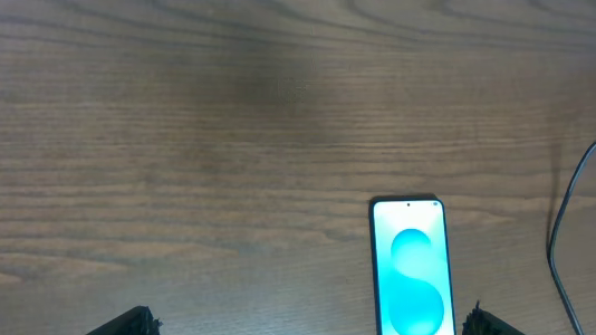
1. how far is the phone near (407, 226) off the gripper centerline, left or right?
Approximately 8.9 cm right.
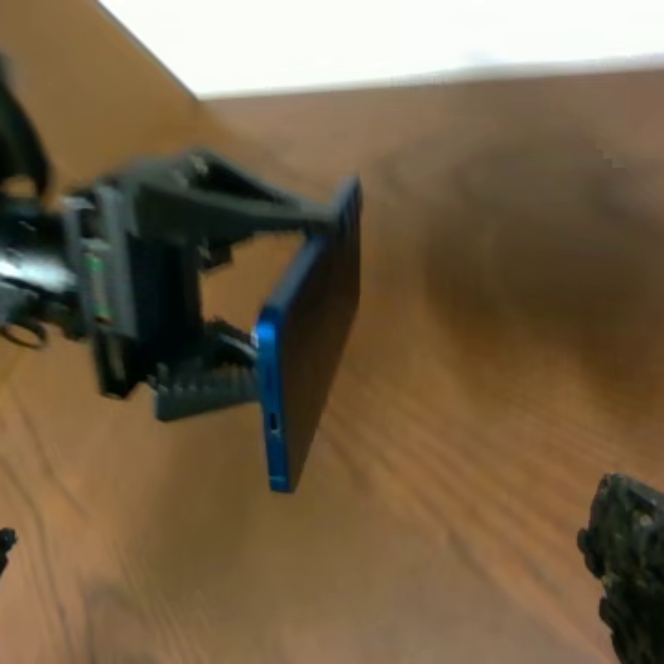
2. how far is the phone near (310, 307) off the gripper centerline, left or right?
Approximately 1.5 cm right.
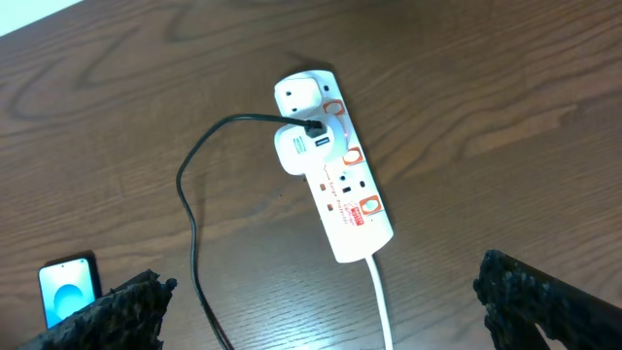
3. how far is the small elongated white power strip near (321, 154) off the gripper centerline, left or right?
Approximately 1.1 cm right.
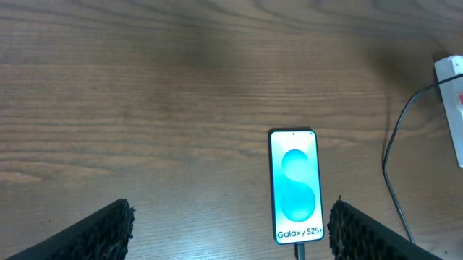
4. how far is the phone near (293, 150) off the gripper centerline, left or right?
Approximately 8.7 cm right.
